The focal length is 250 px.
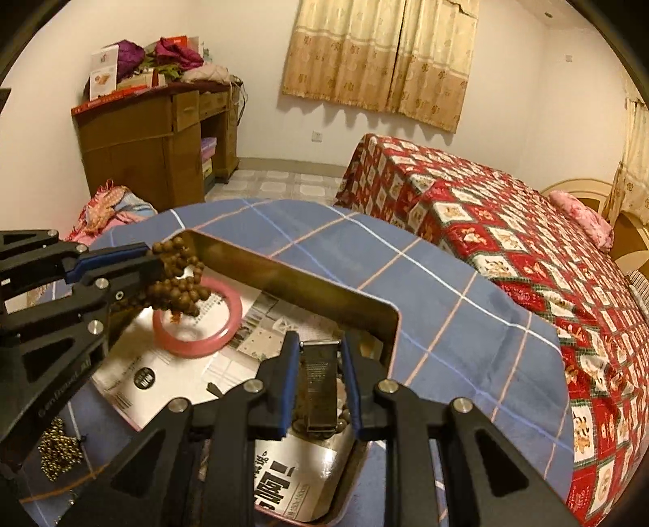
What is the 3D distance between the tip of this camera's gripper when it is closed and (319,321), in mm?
75

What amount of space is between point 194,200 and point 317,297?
1233 millimetres

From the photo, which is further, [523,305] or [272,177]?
[272,177]

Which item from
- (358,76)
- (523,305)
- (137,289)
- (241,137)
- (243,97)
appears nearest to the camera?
(137,289)

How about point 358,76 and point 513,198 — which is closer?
point 513,198

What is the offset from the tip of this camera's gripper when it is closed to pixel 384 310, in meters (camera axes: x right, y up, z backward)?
(0.047, 0.012, -0.044)

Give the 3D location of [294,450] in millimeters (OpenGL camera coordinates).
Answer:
(-14, -108, -126)

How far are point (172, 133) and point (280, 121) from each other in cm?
123.9

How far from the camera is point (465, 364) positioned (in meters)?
0.185

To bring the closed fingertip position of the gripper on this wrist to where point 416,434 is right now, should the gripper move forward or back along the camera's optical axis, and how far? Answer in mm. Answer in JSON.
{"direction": "back", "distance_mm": 79}

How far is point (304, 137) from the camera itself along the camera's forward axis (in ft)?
6.077

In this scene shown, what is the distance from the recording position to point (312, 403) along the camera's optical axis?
0.377ft

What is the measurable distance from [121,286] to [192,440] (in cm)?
8.3

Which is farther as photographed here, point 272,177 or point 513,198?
point 272,177

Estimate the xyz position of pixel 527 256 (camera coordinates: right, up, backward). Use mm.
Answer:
(401, 38, -346)

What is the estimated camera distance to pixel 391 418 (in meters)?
0.061

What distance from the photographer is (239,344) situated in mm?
178

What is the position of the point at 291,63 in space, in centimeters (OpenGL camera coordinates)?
(-19.4, 159.4, -134.6)

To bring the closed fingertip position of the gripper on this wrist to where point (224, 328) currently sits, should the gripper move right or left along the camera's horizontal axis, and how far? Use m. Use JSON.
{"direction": "left", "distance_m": 0.072}

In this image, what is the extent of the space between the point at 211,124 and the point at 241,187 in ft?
1.781

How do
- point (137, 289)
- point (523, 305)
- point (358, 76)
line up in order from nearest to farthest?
point (137, 289) < point (523, 305) < point (358, 76)

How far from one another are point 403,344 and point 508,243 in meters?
0.367

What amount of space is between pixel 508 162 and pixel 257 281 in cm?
290.2

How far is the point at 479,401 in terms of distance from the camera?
158 millimetres

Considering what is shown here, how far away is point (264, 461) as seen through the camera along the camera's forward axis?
11.7 centimetres

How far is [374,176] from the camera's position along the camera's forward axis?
0.933m

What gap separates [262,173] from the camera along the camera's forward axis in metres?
1.959
